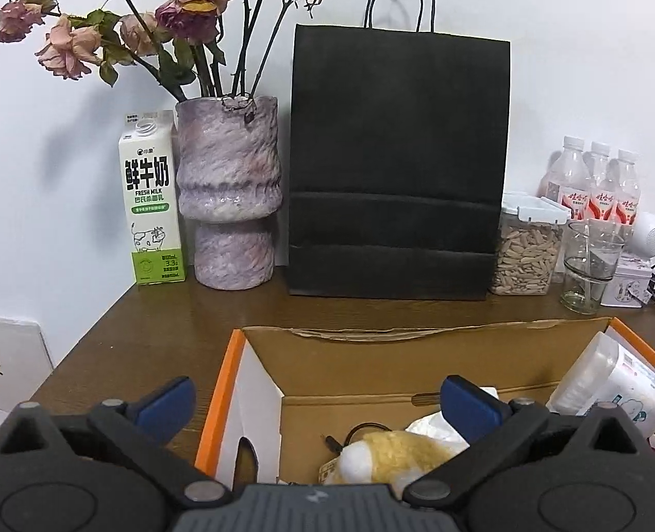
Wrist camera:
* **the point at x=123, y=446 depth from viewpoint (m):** 0.068
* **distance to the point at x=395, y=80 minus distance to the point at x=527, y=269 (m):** -0.075
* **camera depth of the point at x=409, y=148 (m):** 0.418
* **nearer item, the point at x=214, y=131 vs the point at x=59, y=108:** point at x=214, y=131
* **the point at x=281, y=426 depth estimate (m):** 0.265
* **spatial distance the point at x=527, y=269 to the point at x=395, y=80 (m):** 0.296
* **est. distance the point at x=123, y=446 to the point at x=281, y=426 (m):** 0.213
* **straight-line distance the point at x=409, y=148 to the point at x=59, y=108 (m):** 0.570
